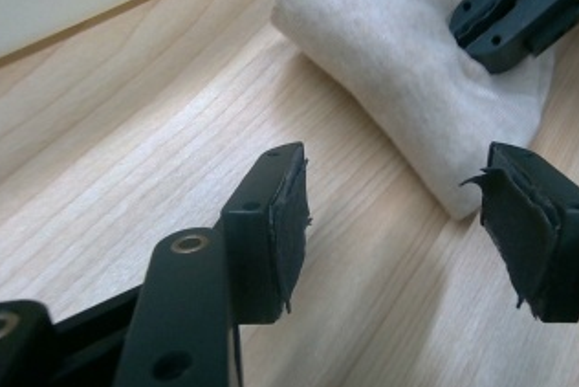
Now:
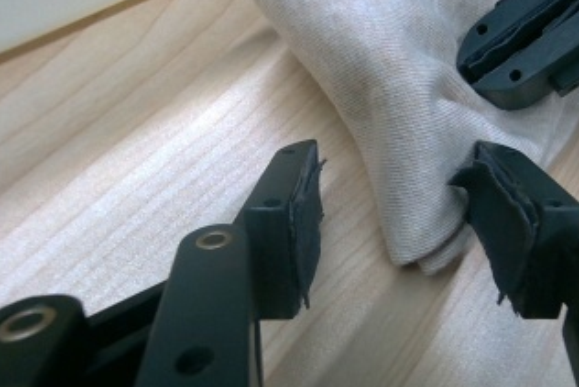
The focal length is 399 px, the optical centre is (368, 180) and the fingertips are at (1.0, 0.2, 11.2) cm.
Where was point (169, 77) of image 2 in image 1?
[150, 79]
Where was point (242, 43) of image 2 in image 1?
[216, 46]
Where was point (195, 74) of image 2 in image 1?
[174, 75]
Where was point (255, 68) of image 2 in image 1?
[228, 69]
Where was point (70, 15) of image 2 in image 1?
[55, 26]
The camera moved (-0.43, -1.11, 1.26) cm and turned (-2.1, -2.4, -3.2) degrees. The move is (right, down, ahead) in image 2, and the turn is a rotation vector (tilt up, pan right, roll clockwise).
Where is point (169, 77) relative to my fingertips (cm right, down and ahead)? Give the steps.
Match in image 1: (150, 79)
Lens distortion: small
Without the rotation = (150, 79) rotated by (2.1, 2.4, 3.2) degrees = (175, 54)
Disparity in y = 54 - 77 = -23 px
Pixels from centre = 54 - 180 = -126 px
Depth = (focal length * move down - pixels from centre * move ahead) / disparity = (399 * (-1.11) - (-126) * 1.26) / (-23) = (-442.89 - (-158.76)) / (-23) = -284.13 / (-23) = 12.4 cm
Right of the camera = (x - centre x) * depth / focal length = (169 - 368) * 12.4 / 399 = -6.2 cm
Down from the camera = (y - centre y) * depth / focal length = (77 - 180) * 12.4 / 399 = -3.2 cm
Offset = (right, down, depth) - fingertips = (-6.2, -3.2, 12.4) - (1.0, 0.2, 11.2) = (-7.2, -3.4, 1.2) cm
Would the fingertips close on that exact spot? no
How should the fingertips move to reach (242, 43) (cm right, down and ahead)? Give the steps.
Match in image 1: (216, 46)
Lens distortion: small
Without the rotation = (216, 46) rotated by (2.1, 2.4, 3.2) degrees = (241, 24)
Disparity in y = 24 - 43 = -19 px
Pixels from centre = 24 - 180 = -156 px
Depth = (focal length * move down - pixels from centre * move ahead) / disparity = (399 * (-1.11) - (-156) * 1.26) / (-19) = (-442.89 - (-196.56)) / (-19) = -246.33 / (-19) = 13.0 cm
Right of the camera = (x - centre x) * depth / focal length = (242 - 368) * 13.0 / 399 = -4.1 cm
Down from the camera = (y - centre y) * depth / focal length = (43 - 180) * 13.0 / 399 = -4.5 cm
Offset = (right, down, depth) - fingertips = (-4.1, -4.5, 13.0) - (1.0, 0.2, 11.2) = (-5.1, -4.7, 1.8) cm
Would the fingertips close on that exact spot? no
